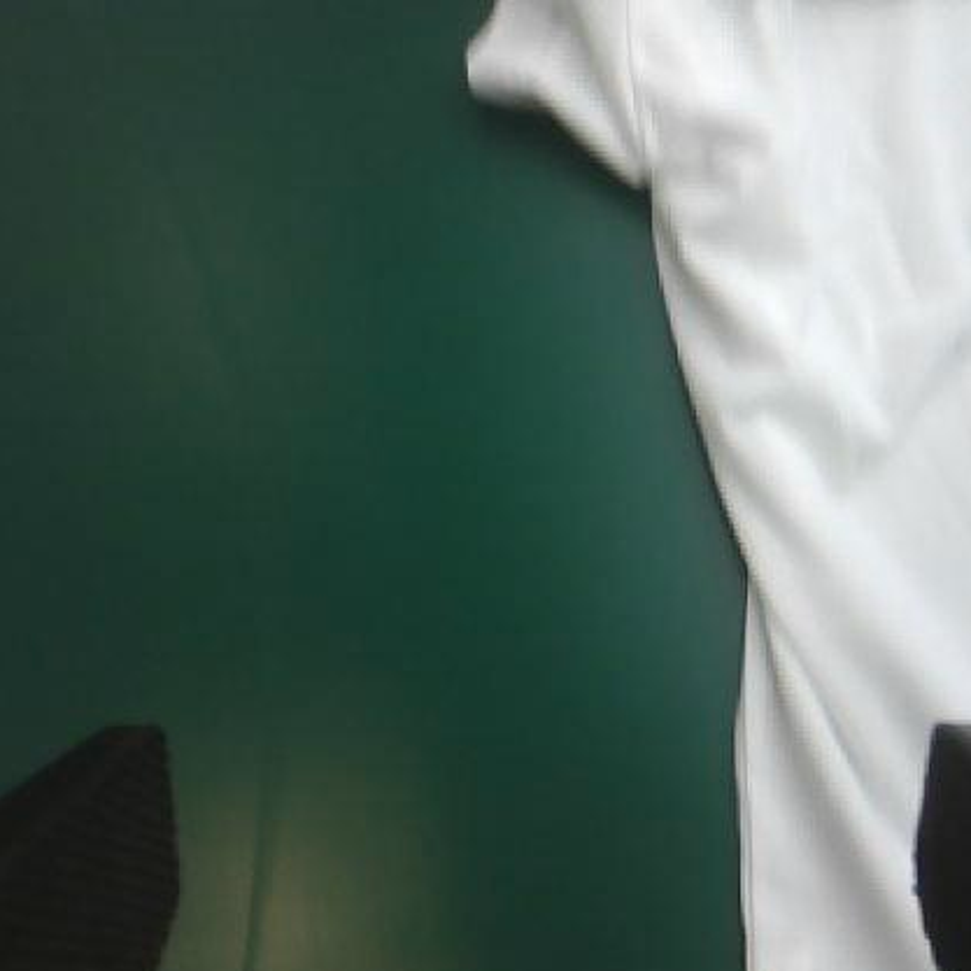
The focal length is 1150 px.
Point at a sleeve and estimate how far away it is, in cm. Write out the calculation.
Pixel: (560, 57)
Endpoints: (476, 93), (636, 93)
Size in pixels = 636 − 476 = 160 px
Actual size ≈ 5.9 cm
Distance from the camera = focal length × actual size ÷ size in pixels = 1150 × 5.9 ÷ 160 = 42.4 cm
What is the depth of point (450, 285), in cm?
41.0
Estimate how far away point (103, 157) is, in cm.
44.6
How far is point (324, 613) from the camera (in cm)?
38.2
